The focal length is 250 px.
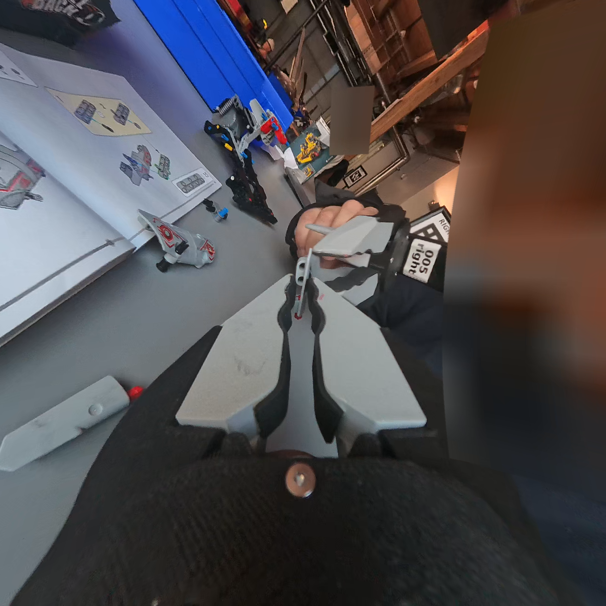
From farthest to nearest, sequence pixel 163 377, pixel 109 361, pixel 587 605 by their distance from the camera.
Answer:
pixel 587 605 → pixel 109 361 → pixel 163 377

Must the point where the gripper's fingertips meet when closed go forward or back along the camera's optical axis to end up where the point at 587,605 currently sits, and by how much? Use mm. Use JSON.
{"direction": "forward", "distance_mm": 34}

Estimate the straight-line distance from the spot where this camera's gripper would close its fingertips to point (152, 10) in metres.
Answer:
0.552

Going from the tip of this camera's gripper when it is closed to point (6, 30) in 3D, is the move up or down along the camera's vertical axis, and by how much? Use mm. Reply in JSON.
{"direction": "up", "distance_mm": 159}

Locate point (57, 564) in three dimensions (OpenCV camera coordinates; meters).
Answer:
(-0.041, 0.044, 0.043)

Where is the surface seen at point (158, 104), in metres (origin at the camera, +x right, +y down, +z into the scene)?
(-0.162, -0.223, 0.285)

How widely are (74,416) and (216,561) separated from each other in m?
0.083

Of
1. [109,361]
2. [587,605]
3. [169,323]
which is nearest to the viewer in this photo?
[109,361]

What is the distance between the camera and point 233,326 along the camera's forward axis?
0.095m

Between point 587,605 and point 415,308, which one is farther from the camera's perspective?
point 415,308

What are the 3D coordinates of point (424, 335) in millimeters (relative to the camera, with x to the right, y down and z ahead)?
(193, 52, 403)

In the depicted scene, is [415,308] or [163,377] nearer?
[163,377]

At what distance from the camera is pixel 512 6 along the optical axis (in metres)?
2.622

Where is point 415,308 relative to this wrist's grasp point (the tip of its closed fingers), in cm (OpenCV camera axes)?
(20.0, 2.5, 29.8)

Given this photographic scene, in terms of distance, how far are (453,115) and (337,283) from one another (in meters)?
6.662

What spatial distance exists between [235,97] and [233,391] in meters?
0.406

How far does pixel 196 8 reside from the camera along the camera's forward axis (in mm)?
379

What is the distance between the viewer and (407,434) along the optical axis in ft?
0.203

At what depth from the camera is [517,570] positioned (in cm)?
4.0

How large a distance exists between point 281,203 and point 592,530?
1.858 feet

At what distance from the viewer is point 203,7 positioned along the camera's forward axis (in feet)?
1.235

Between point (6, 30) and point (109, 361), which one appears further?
point (6, 30)

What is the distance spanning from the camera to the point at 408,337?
42.3cm

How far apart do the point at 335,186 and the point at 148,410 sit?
385.6 cm

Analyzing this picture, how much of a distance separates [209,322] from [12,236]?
103 millimetres

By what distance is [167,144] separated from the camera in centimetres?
25.3

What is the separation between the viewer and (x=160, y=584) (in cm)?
3.8
